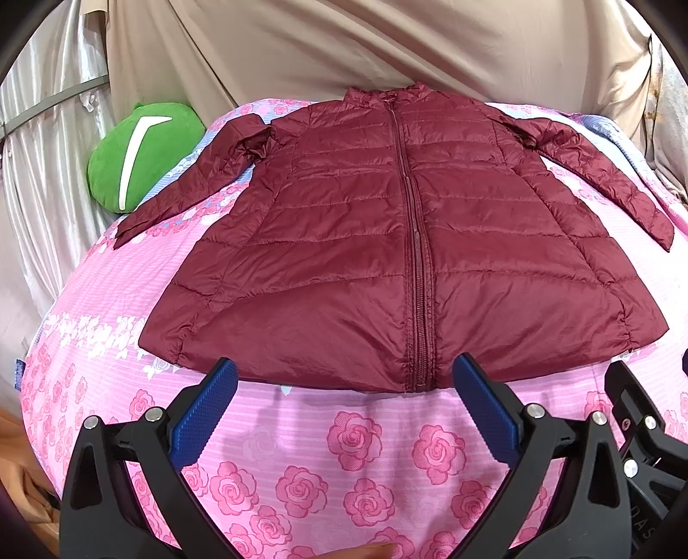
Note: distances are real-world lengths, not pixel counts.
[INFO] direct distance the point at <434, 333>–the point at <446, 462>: 0.084 m
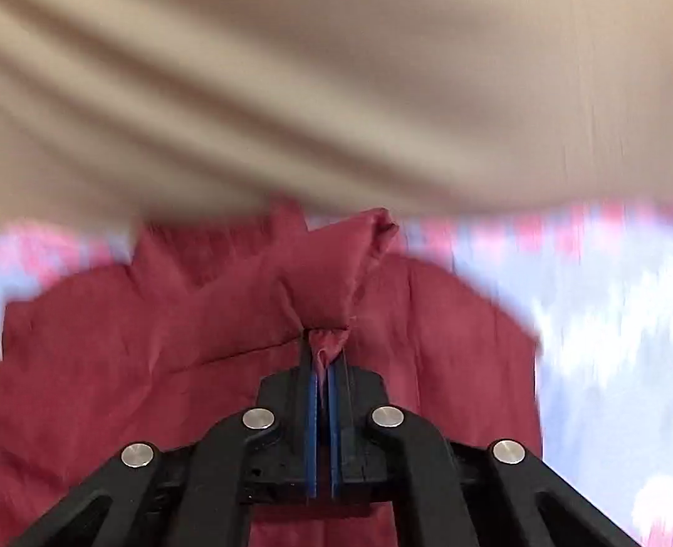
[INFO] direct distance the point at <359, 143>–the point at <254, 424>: 0.260 m
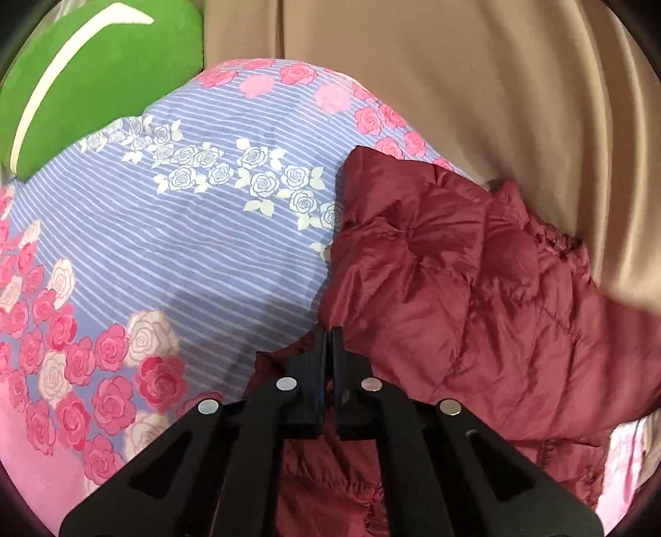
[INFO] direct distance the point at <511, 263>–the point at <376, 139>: 0.180 m
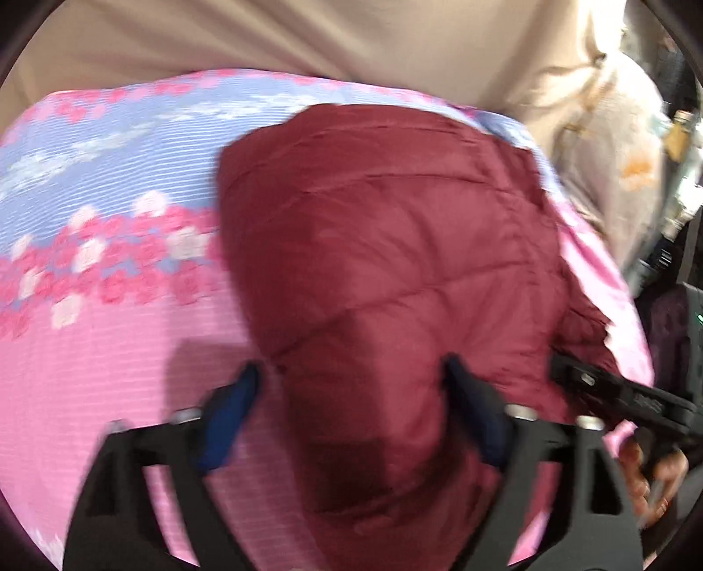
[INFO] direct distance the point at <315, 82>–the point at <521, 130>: 0.426 m
